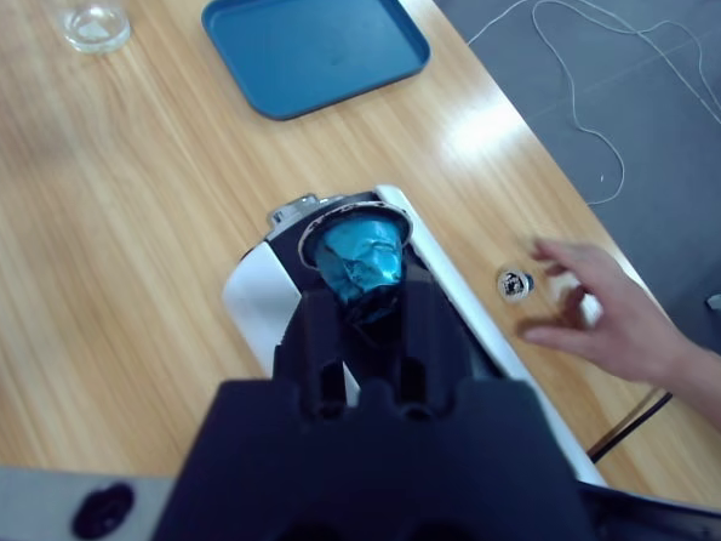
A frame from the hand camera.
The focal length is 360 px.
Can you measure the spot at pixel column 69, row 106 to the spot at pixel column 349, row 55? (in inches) 11.9 in
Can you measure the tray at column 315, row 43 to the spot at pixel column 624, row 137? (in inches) 67.3 in
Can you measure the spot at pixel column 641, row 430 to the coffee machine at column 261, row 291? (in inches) 17.5 in
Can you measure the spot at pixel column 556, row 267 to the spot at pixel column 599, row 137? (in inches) 60.9 in
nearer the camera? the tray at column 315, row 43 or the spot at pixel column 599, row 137 the tray at column 315, row 43
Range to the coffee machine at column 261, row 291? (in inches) 5.5 in
